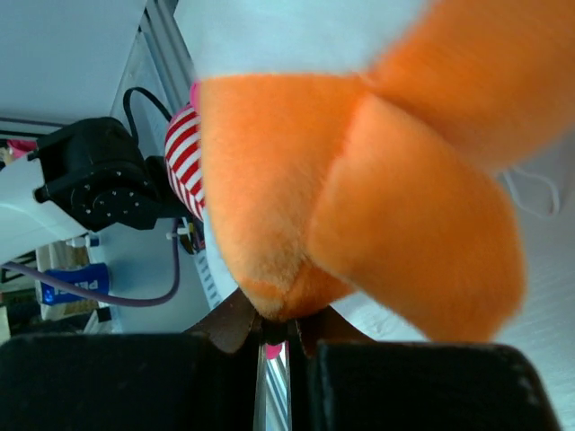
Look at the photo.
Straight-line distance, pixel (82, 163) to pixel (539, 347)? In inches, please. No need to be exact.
approx. 12 in
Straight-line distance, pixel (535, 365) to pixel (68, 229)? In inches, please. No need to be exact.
approx. 13 in
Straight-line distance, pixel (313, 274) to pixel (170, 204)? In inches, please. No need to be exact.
approx. 11 in
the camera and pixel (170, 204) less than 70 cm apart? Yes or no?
yes
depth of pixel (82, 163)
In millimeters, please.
approx. 272 mm
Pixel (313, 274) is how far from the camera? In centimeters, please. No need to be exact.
approx. 8 cm
